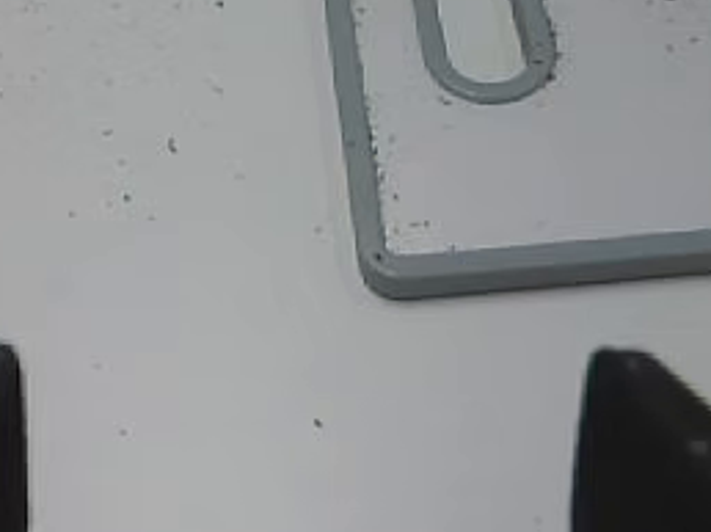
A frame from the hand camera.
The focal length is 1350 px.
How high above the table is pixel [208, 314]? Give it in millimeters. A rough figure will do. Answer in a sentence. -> Its height is 0 mm.
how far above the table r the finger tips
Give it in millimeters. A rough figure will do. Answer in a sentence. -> The tips are 214 mm up.
